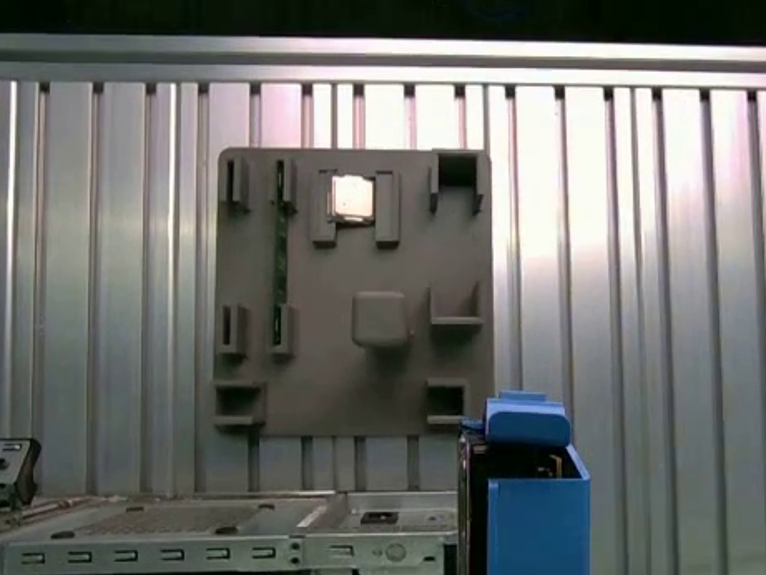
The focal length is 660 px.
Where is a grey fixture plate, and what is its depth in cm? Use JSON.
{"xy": [356, 308], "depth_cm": 35.8}
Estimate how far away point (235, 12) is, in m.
1.323
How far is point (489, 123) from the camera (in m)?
0.517
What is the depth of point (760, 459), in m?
0.514
